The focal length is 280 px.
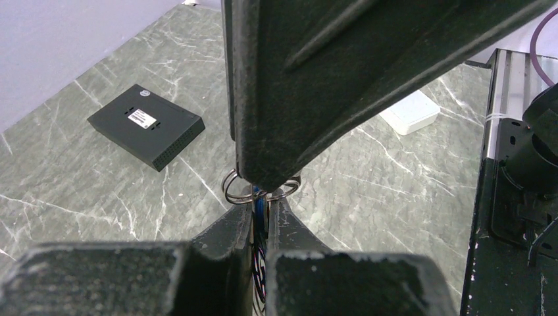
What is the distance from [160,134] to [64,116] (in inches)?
8.50

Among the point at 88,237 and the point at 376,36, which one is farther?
the point at 88,237

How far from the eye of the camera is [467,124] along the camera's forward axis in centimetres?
42.5

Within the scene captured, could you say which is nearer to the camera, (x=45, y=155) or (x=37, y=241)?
(x=37, y=241)

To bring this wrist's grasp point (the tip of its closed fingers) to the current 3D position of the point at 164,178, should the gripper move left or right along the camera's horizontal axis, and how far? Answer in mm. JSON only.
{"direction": "left", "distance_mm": 154}

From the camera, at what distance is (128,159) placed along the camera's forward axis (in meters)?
0.425

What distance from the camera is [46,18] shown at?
483mm

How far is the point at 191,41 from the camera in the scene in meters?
0.603

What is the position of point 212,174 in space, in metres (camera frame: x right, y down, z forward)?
(-0.092, 0.020, 0.400)

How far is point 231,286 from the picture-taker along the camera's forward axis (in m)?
0.049

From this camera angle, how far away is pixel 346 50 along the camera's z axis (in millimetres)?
61

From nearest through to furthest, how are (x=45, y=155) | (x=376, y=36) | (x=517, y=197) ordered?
(x=376, y=36) → (x=517, y=197) → (x=45, y=155)

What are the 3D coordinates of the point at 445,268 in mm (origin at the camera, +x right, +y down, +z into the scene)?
(183, 119, 308)

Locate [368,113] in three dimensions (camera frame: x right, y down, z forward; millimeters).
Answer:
(23, -12, 71)

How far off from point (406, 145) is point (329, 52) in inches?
15.30

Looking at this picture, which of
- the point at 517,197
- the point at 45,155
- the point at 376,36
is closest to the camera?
the point at 376,36

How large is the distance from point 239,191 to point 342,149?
0.158m

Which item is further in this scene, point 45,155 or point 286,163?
point 45,155

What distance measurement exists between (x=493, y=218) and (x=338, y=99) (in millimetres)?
360

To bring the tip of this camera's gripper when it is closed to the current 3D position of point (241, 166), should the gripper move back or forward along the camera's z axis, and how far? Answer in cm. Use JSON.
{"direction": "back", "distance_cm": 7.2}

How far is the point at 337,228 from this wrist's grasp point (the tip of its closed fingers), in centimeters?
21.8

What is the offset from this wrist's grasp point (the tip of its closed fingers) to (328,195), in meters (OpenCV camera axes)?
(0.071, 0.029, 0.220)

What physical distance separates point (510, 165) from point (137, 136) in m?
0.502

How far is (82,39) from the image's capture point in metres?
0.545

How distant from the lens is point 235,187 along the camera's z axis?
0.384 m

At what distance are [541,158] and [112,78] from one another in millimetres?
672

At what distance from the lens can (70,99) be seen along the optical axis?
0.516m
